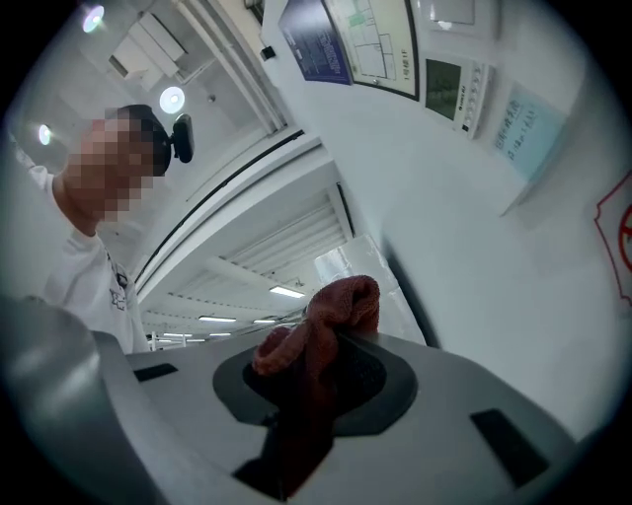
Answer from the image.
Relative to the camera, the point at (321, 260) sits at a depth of 83.9 cm.
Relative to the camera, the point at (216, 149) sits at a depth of 265.7 cm.
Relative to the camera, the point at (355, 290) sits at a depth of 10.2 cm.
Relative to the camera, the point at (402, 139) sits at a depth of 27.3 cm.
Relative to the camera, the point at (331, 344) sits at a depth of 8.6 cm.
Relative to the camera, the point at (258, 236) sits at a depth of 194.9 cm.
